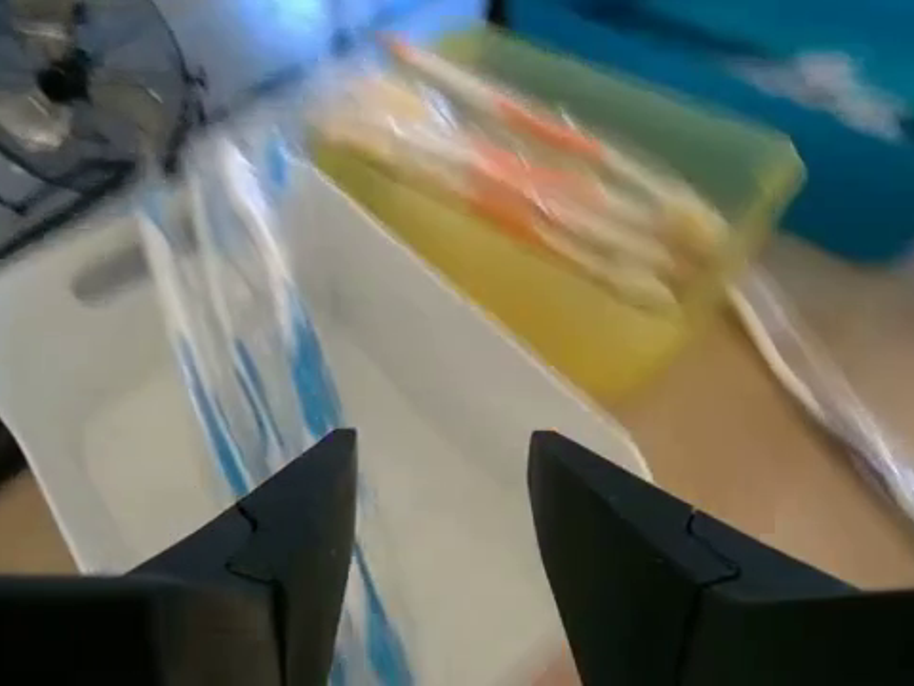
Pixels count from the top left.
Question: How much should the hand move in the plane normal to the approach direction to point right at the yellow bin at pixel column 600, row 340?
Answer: The gripper should go 73 millimeters right and 22 millimeters down.

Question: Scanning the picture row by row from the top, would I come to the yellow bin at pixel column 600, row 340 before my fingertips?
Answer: Yes.

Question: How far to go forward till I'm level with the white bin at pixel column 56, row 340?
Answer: That'd be 118 millimeters.

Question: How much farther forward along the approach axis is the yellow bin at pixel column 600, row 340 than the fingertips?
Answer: Roughly 128 millimeters.

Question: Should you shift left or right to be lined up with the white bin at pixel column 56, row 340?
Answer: The white bin at pixel column 56, row 340? left.

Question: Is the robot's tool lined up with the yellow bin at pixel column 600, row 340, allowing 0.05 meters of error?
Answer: No

